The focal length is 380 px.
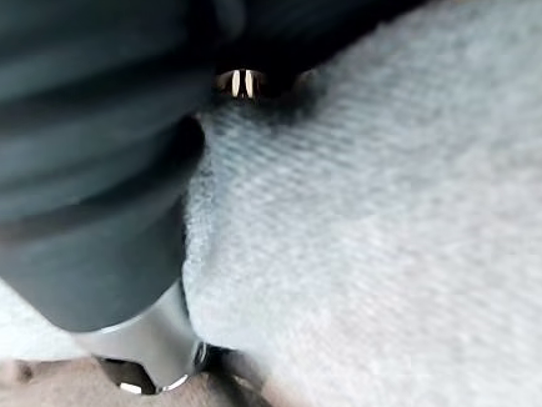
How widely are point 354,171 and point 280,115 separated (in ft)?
0.06

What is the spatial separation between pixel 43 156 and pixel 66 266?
0.068ft

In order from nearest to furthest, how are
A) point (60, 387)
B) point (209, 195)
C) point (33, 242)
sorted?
1. point (33, 242)
2. point (209, 195)
3. point (60, 387)

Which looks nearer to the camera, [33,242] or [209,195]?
[33,242]

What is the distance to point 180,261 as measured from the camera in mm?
69

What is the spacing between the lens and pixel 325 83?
0.219 ft

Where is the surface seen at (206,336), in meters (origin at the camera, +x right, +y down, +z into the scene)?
(-0.014, 0.029, 0.081)

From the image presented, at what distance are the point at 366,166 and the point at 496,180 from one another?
1.8cm

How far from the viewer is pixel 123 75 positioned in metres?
0.04

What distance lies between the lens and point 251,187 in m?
0.07

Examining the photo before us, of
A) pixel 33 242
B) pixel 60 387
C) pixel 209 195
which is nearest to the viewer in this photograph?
pixel 33 242

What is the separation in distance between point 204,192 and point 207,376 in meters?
0.05

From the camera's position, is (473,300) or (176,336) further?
(176,336)

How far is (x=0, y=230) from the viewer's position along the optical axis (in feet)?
0.16

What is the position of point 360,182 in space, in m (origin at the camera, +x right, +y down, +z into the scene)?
(0.014, -0.003, 0.063)

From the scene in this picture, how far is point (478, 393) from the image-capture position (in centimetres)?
5.7

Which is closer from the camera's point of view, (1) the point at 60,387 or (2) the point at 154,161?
(2) the point at 154,161

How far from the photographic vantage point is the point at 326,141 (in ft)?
0.21

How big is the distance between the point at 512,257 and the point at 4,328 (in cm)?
10.6

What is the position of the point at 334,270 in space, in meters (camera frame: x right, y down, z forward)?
(0.011, 0.012, 0.066)

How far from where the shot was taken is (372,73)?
0.204 feet

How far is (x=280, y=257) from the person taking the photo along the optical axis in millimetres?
69
